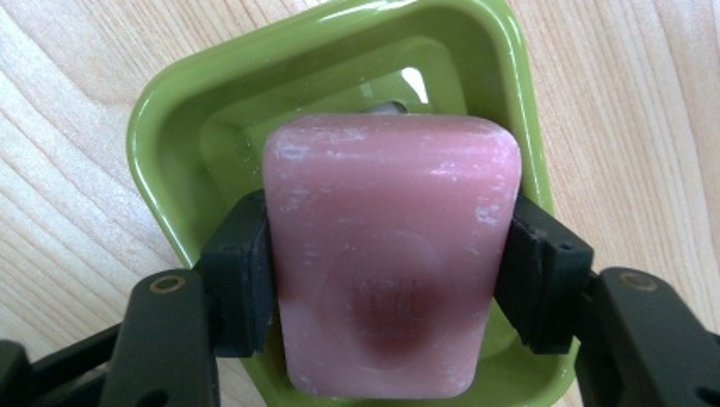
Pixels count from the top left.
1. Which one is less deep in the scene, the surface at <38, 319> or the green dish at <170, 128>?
the green dish at <170, 128>
